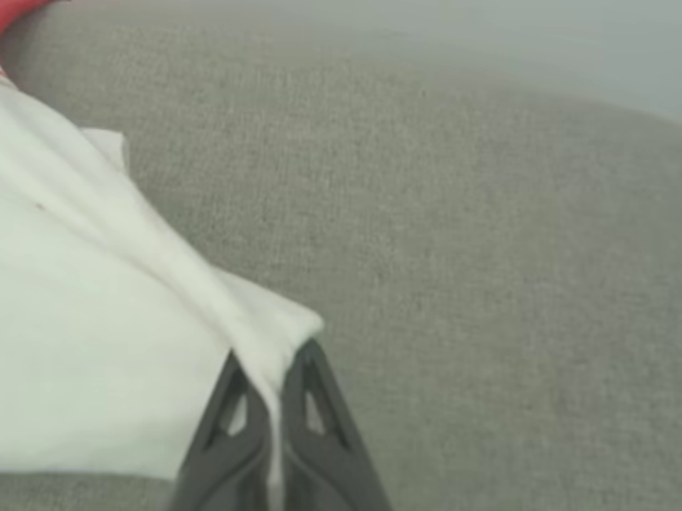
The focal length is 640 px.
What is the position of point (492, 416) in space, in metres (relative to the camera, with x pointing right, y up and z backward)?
(0.048, -0.051, -0.203)

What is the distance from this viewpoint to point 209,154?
23.5 centimetres

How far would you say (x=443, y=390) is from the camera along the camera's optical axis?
7.99 inches

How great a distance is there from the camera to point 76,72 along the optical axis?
9.66 inches

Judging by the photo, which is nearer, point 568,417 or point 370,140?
point 568,417

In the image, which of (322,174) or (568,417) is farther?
(322,174)

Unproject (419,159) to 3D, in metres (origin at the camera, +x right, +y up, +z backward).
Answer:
(0.031, 0.039, -0.267)

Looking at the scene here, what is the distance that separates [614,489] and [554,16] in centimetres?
36.1

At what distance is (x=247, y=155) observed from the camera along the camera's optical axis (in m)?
0.24

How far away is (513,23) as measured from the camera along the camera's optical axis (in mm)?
471

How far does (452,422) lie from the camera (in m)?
0.20

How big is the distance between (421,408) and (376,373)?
0.057ft

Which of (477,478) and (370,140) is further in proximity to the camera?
(370,140)

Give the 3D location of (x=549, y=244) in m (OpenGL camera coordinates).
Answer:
(0.081, 0.004, -0.258)

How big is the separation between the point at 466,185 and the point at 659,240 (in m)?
0.08

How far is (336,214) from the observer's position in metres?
0.23

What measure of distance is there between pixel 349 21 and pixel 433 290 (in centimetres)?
29.9

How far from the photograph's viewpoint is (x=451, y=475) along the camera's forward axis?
0.19 metres

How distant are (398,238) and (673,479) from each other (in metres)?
0.12

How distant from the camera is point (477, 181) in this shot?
26.8 cm

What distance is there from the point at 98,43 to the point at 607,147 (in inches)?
9.03
